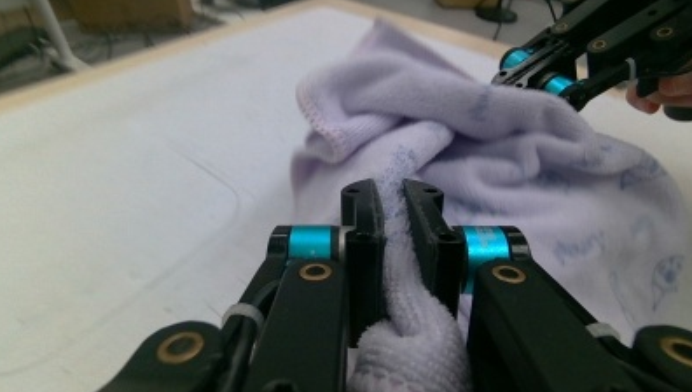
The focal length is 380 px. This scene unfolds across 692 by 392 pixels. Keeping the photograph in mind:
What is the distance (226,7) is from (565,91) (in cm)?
252.0

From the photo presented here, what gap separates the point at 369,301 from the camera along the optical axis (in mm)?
81

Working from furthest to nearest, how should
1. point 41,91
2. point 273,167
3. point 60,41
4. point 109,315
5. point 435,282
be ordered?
point 60,41, point 41,91, point 273,167, point 109,315, point 435,282

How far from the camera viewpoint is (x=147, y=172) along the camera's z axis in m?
0.255

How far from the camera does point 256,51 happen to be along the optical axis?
1.327ft

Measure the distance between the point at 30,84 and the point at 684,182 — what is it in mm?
2109

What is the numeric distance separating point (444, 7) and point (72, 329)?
2.878 m

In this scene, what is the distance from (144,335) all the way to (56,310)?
0.046 m

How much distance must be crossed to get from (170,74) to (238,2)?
2222mm

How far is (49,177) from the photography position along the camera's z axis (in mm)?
248

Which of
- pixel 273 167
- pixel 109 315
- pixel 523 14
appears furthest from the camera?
pixel 523 14

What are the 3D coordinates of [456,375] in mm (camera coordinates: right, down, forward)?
(21, 33, 70)

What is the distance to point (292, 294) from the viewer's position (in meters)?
0.065

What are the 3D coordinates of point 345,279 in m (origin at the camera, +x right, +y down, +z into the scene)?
(0.000, 0.015, 0.071)

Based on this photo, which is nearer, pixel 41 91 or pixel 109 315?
pixel 109 315

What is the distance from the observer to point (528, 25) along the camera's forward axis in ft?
7.781

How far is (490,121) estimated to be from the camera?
159mm

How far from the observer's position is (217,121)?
303mm

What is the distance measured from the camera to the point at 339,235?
8.6cm

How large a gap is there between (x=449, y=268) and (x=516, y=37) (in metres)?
2.533

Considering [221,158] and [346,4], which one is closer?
[221,158]

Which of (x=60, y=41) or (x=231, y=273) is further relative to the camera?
(x=60, y=41)

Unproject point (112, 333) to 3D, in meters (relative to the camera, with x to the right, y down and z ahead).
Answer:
(-0.106, 0.063, 0.174)
